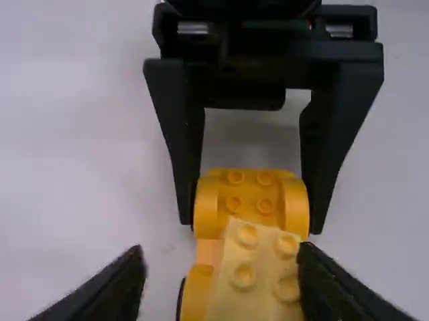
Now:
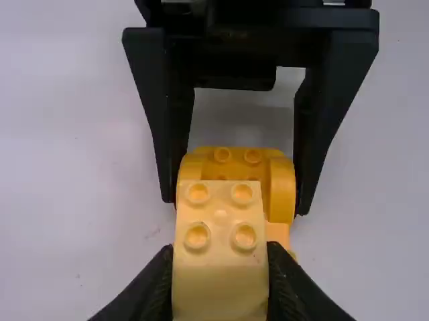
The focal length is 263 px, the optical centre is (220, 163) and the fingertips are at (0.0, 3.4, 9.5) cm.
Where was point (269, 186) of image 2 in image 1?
[283, 207]
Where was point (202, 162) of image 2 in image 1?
[218, 184]
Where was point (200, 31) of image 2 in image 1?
[214, 60]
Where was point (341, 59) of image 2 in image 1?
[348, 88]
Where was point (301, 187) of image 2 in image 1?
[314, 209]
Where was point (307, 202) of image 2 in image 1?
[320, 223]
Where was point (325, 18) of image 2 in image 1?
[333, 50]
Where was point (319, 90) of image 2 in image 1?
[328, 117]
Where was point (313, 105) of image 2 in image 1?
[321, 128]
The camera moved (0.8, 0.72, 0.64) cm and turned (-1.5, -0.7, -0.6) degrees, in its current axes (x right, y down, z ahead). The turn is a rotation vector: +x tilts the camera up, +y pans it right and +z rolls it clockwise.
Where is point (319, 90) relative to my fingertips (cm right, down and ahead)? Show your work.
In image 1: (328, 117)
Lens distortion: small
Without the rotation = (328, 117) rotated by (1.5, 0.7, 0.6) degrees = (333, 111)
Parallax in y = 111 - 90 = 21 px
Pixels from centre = 111 - 163 = -52 px
Depth = (focal length × move down - pixels from centre × move ahead) / parallax = (263 × 0.72 - (-52) × 0.64) / 21 = (189.36 - (-33.28)) / 21 = 222.64 / 21 = 10.6 cm
Right of the camera = (x - centre x) × depth / focal length = (319 - 220) × 10.6 / 263 = 4.0 cm
Down from the camera = (y - centre y) × depth / focal length = (90 - 163) × 10.6 / 263 = -2.9 cm
Offset = (right, down, depth) - fingertips = (4.0, -2.9, 10.6) - (0.0, 3.4, 9.5) = (4.0, -6.3, 1.1) cm
Between the fingers? no
